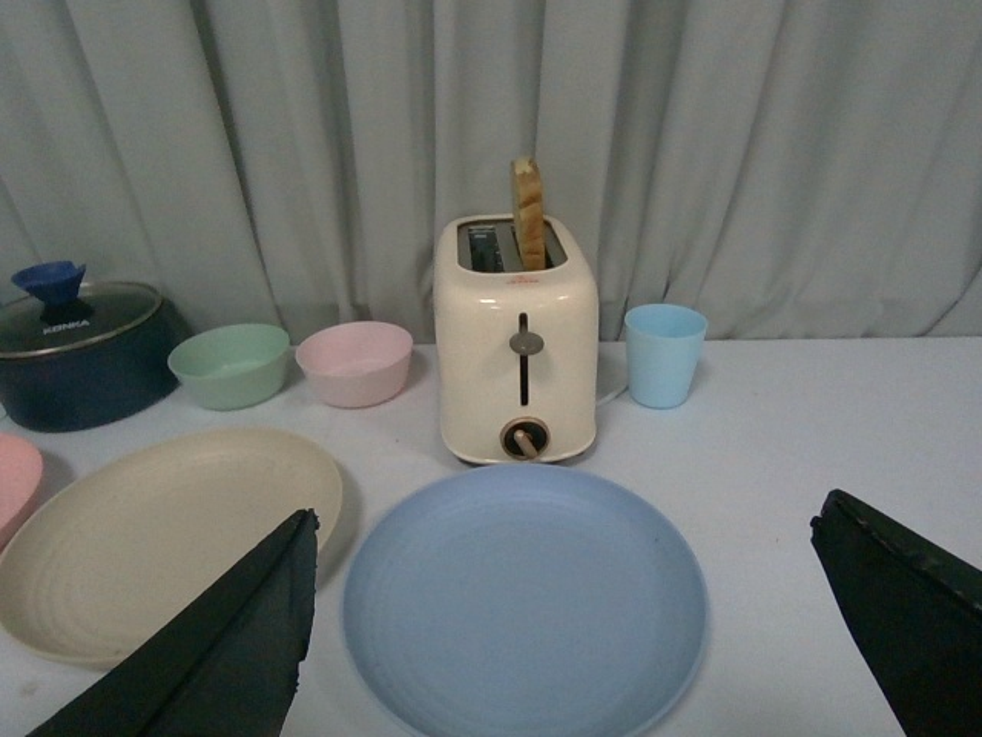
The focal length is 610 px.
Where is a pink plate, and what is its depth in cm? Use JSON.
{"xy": [22, 464], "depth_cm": 51.9}
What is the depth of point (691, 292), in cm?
67.0
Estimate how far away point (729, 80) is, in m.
0.543
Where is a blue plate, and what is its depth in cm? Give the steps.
Location: (527, 599)
Opposite edges: (344, 601), (706, 601)
Span in pixels = 706 − 344 = 362 px
Actual span ≈ 22.3 cm
Distance from the camera = focal length × actual span ÷ span in pixels = 610 × 22.3 ÷ 362 = 37.6 cm
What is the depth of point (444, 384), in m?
0.495
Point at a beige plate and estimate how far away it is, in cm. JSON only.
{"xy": [125, 548], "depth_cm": 44.6}
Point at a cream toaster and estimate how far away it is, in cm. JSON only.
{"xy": [516, 329], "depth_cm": 44.6}
